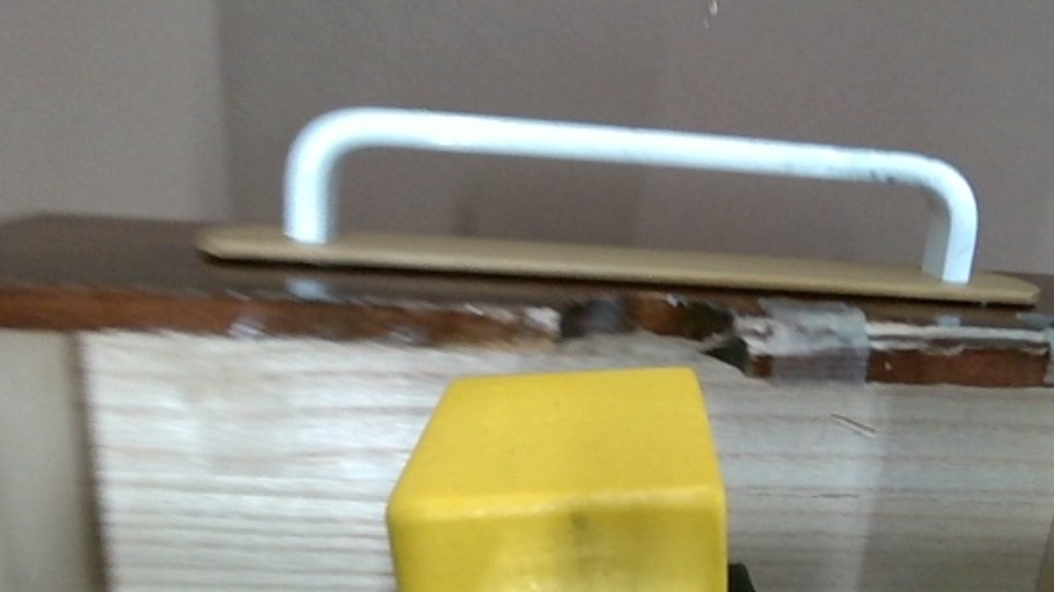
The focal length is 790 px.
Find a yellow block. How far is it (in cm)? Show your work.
Pixel: (556, 513)
Endpoints: (397, 573), (725, 559)
Apparent size = sqrt((725 - 397)^2 + (573 - 559)^2) = 328 px
True size ≈ 5.0 cm
Depth = focal length * true size / apparent size = 790 * 5.0 / 328 = 12.0 cm
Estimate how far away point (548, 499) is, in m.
0.12
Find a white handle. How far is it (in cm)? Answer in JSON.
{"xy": [338, 133], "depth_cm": 17.7}
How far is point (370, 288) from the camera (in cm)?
15.9
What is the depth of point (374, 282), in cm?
16.5
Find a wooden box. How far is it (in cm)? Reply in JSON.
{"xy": [987, 492], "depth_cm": 25.5}
